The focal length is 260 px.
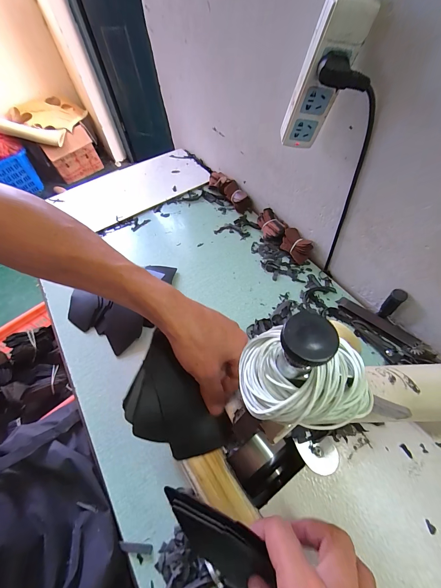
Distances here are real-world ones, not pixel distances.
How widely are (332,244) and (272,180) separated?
20.0 centimetres

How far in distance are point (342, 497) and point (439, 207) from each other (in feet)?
1.217

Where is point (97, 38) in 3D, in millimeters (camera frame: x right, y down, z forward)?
(-794, -1649, 1705)

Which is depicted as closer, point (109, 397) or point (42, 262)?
point (42, 262)

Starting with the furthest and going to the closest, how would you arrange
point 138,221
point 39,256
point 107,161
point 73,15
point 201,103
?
point 107,161 > point 73,15 > point 201,103 > point 138,221 > point 39,256

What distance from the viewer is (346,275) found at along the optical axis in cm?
56.2

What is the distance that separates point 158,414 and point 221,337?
0.102 m

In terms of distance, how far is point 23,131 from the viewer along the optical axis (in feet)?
6.433

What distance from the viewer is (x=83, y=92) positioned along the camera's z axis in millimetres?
2073

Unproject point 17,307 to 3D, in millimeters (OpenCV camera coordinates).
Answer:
(-1268, 84, 1648)

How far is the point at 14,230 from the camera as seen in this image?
0.230 metres

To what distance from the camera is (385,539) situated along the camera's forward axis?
23.4 cm

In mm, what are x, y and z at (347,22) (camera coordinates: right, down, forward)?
(140, -300, 292)

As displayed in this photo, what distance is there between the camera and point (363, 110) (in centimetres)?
36.0

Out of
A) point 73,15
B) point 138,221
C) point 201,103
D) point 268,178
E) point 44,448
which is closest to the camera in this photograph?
point 44,448

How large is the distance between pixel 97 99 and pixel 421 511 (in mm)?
2768

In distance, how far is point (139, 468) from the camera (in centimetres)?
39.8

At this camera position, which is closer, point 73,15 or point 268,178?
point 268,178

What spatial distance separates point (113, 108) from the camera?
2.140 meters

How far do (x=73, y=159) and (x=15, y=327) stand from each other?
5.323 ft

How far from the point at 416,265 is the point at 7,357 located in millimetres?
1464

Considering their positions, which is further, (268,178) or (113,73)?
(113,73)

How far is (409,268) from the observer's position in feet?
1.394
